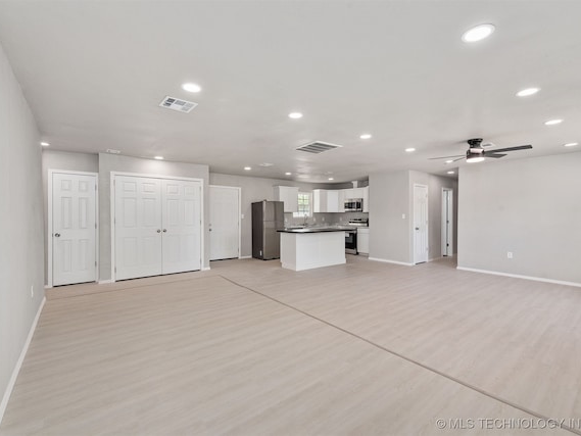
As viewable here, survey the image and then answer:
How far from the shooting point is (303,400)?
2.06 m

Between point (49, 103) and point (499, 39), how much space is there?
4.24 metres

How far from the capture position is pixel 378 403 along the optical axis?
6.61ft

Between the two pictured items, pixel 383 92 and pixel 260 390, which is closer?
pixel 260 390

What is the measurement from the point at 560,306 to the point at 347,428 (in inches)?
169

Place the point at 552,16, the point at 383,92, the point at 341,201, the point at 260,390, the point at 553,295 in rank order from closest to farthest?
the point at 552,16
the point at 260,390
the point at 383,92
the point at 553,295
the point at 341,201

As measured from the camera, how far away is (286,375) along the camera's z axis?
2384 mm

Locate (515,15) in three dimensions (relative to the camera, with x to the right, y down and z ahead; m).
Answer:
(1.34, -1.20, 1.63)

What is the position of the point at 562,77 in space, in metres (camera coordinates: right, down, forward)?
(2.35, -1.22, 2.36)

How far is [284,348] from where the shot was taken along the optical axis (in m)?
2.85

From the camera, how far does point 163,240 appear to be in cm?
631

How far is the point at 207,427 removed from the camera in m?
1.82

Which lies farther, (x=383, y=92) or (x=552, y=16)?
(x=383, y=92)

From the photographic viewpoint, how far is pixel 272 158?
6010 millimetres

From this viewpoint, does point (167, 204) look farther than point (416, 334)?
Yes

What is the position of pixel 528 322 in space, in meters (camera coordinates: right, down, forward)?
(3.03, 1.33, 3.49)

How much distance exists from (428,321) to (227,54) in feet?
12.0

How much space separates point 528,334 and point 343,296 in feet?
7.74

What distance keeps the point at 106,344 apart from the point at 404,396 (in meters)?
2.95

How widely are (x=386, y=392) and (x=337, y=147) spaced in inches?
151

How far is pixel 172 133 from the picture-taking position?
4.16 metres

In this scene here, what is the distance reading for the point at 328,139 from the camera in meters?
4.44

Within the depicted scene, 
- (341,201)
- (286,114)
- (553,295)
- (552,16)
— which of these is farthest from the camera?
(341,201)
